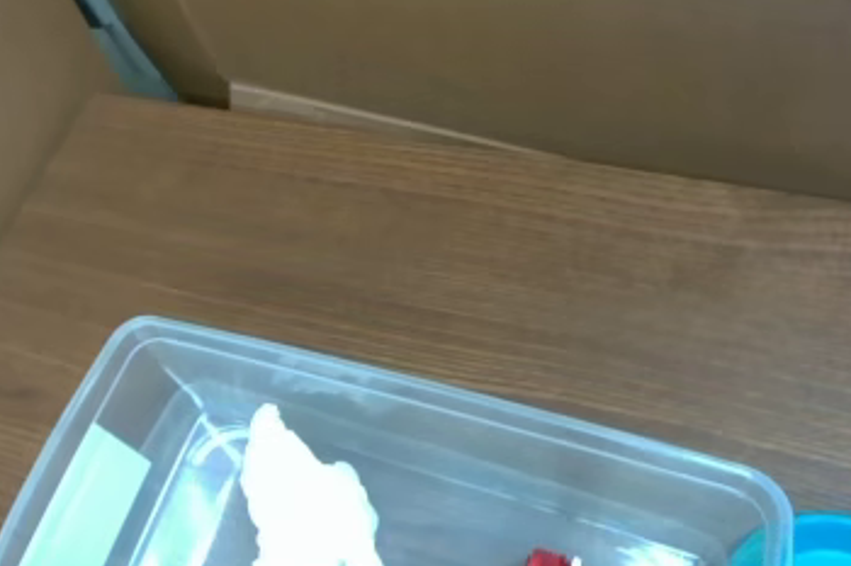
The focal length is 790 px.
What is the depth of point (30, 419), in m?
0.528
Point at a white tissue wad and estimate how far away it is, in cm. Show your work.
Location: (310, 506)
Endpoints: (250, 515), (377, 524)
Span in pixels = sqrt((377 - 250)**2 + (524 - 515)**2) = 127 px
Actual span ~ 6.4 cm
Distance from the camera = focal length * actual span / span in pixels = 790 * 6.4 / 127 = 39.8 cm
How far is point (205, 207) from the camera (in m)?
0.581
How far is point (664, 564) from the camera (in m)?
0.385
